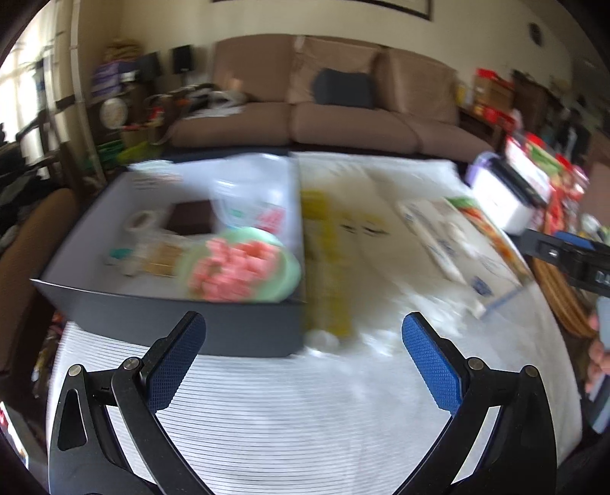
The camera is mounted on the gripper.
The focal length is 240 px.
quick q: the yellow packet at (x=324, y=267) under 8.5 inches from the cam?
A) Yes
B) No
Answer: B
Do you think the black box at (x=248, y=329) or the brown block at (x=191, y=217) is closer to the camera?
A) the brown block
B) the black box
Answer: B
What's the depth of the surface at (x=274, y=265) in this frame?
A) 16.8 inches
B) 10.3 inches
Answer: B
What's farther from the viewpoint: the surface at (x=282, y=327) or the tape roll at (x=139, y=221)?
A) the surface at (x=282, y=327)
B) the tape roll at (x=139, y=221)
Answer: B
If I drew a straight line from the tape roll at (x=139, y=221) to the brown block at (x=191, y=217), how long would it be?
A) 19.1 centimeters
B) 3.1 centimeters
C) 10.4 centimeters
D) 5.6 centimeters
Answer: C
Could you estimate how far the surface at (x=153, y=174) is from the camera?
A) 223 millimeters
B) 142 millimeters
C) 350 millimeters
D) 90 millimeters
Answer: C
